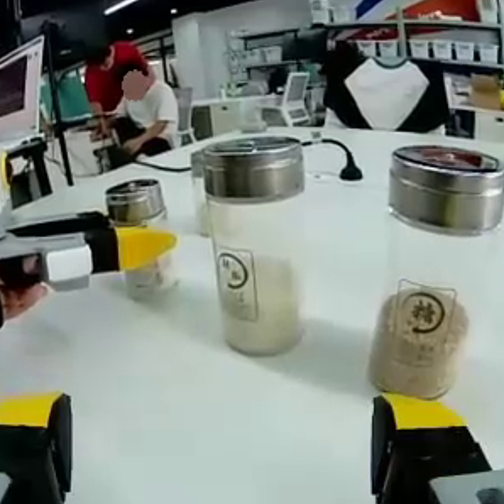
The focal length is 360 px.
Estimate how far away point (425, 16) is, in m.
3.60
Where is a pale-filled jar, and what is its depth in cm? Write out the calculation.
Position in the image: (254, 246)
Endpoints: (212, 245), (296, 245)
Apparent span = 296 - 212 = 84 px
True span ≈ 4.4 cm
Depth = focal length × true span / apparent span = 360 × 4.4 / 84 = 18.9 cm
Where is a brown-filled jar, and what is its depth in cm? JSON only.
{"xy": [437, 271], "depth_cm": 12.4}
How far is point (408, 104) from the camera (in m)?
1.05
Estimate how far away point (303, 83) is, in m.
3.14
